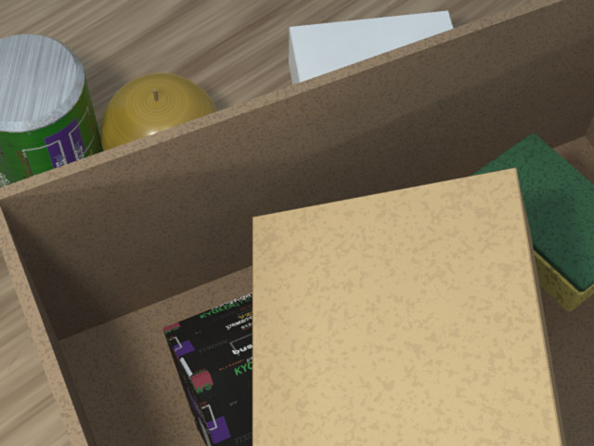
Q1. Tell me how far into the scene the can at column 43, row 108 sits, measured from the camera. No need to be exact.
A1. Roughly 620 mm from the viewpoint.

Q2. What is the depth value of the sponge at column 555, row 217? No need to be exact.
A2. 617 mm from the camera.

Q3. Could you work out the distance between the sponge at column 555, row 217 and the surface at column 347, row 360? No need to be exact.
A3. Close to 179 mm.

